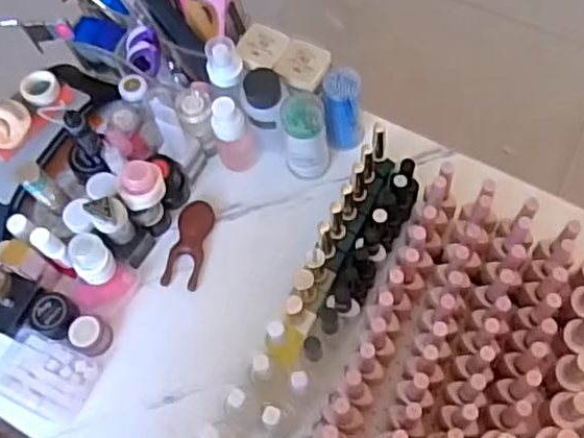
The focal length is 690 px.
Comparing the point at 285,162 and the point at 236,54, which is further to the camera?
the point at 285,162

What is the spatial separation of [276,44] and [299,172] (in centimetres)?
13.8

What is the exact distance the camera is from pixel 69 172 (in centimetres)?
71.7

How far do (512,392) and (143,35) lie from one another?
0.478m

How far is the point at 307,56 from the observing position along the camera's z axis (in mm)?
663

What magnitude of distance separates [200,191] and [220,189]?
2.1 cm

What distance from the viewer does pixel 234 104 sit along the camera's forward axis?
654 mm

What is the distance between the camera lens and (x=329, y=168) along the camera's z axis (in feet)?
2.389

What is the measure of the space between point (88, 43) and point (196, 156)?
0.175 m

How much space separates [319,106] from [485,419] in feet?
1.040

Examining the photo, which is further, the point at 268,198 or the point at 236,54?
the point at 268,198

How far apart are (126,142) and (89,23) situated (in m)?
0.166

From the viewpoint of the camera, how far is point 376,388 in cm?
63.5

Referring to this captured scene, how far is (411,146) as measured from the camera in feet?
2.462

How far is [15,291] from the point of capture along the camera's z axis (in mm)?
679

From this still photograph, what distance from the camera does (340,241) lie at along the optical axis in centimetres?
65.5

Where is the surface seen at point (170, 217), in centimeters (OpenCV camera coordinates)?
(-12.4, -0.4, 72.5)

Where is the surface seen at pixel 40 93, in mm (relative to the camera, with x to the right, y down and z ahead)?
(-250, -127, 693)

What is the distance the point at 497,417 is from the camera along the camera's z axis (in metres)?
0.592

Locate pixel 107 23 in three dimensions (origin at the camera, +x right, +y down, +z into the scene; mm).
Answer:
(-199, -215, 746)
